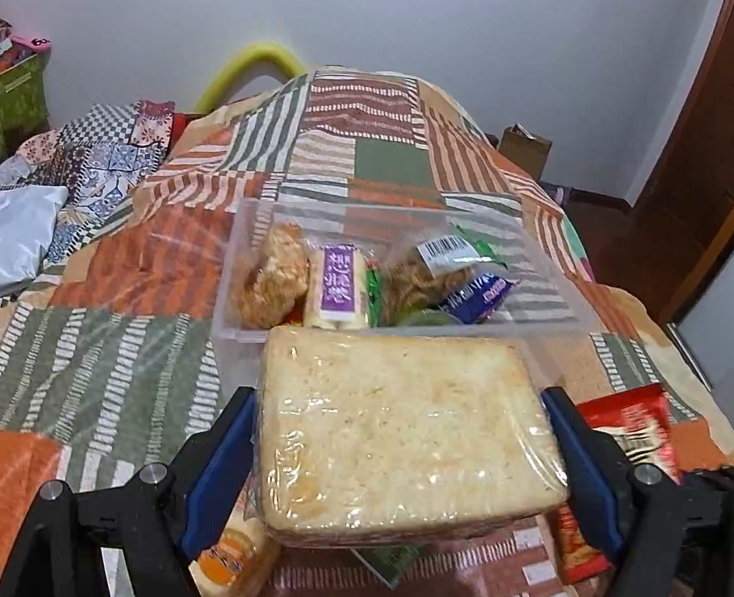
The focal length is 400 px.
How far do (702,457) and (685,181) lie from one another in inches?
81.45

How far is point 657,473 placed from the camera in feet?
0.207

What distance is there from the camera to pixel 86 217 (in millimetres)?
617

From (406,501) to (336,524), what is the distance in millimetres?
16

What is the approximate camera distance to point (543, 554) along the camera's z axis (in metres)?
0.185

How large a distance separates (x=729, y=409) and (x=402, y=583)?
96.1 cm

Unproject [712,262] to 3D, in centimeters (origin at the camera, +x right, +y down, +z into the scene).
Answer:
(116.5, -11.4, 96.9)

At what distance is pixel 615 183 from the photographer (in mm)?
1985

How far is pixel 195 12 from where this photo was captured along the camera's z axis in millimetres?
1105

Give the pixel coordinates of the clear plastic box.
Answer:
(544, 300)

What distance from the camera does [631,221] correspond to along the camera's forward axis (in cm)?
200.4

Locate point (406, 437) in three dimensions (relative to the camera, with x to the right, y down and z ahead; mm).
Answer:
(9, 32, 89)

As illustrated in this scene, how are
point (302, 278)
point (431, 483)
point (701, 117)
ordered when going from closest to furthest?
1. point (431, 483)
2. point (302, 278)
3. point (701, 117)

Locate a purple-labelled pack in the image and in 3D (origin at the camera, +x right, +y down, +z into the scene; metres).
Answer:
(337, 287), at (-0.020, -0.008, 0.273)

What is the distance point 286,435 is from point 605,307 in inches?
16.80

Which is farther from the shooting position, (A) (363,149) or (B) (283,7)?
(B) (283,7)

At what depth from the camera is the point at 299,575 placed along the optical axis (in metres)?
0.170

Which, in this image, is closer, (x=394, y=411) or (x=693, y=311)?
(x=394, y=411)

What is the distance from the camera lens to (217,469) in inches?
3.14
